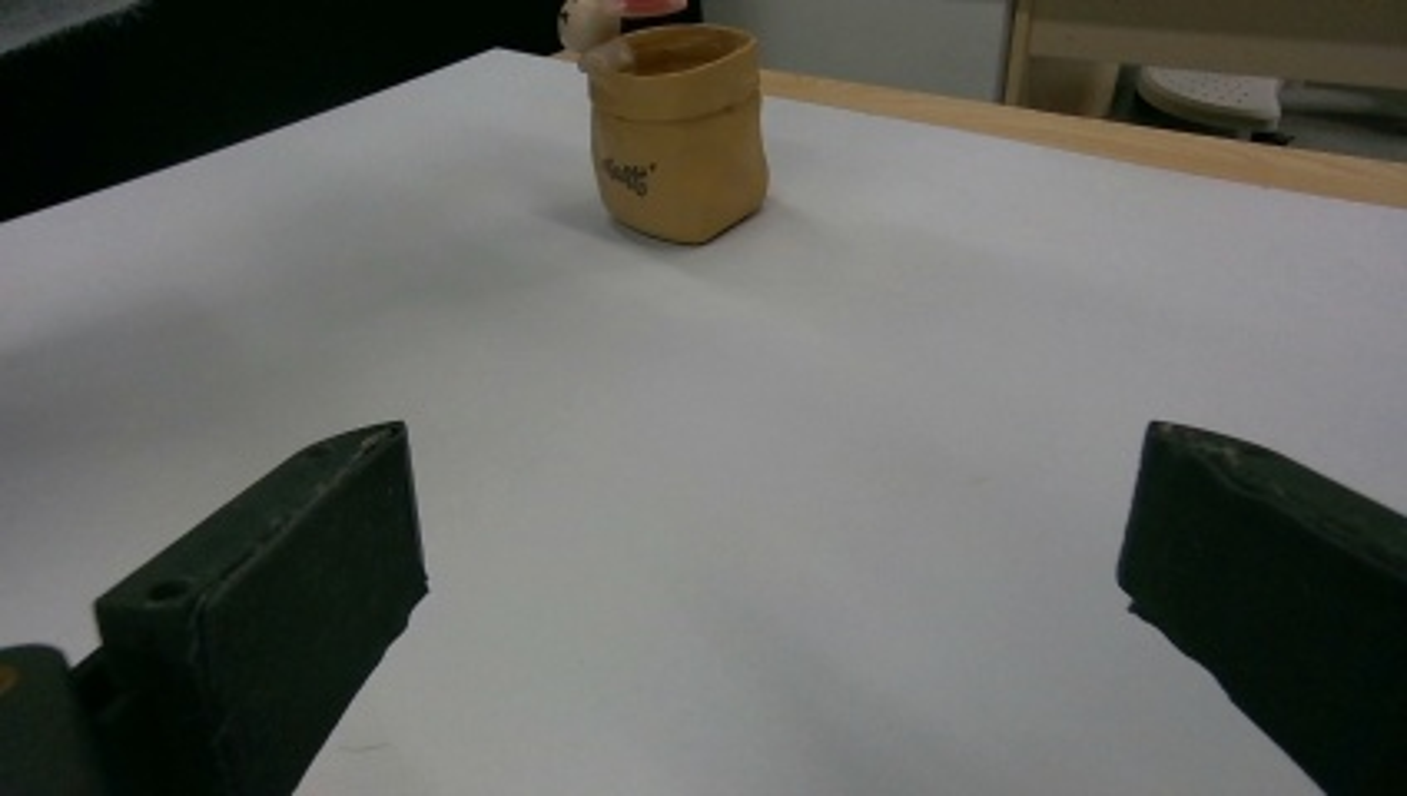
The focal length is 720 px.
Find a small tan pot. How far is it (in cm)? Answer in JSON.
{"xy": [675, 104], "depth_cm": 28.9}
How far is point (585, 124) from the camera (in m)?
0.48
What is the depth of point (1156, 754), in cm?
14.7
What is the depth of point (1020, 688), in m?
0.16
